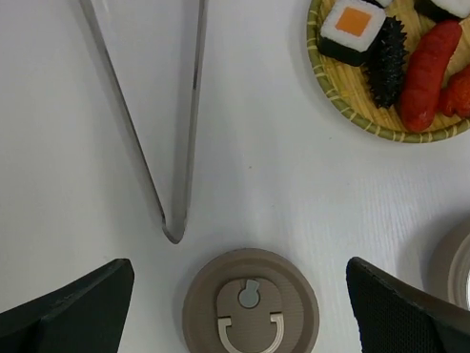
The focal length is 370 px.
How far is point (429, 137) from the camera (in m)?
0.30
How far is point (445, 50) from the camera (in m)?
0.29
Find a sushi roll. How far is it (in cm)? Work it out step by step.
Position in the image: (350, 29)
Endpoints: (325, 20), (374, 41)
Apparent size = √((374 - 325)² + (41 - 20)²) = 53 px
Actual size ≈ 4.0 cm
Depth = focal length × actual size / apparent size = 370 × 4.0 / 53 = 27.9 cm
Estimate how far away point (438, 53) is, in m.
0.28
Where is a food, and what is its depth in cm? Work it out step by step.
Position in the image: (437, 45)
Endpoints: (408, 129), (444, 21)
Apparent size = √((444 - 408)² + (129 - 21)²) = 114 px
Actual size ≈ 9.0 cm
Depth = focal length × actual size / apparent size = 370 × 9.0 / 114 = 29.2 cm
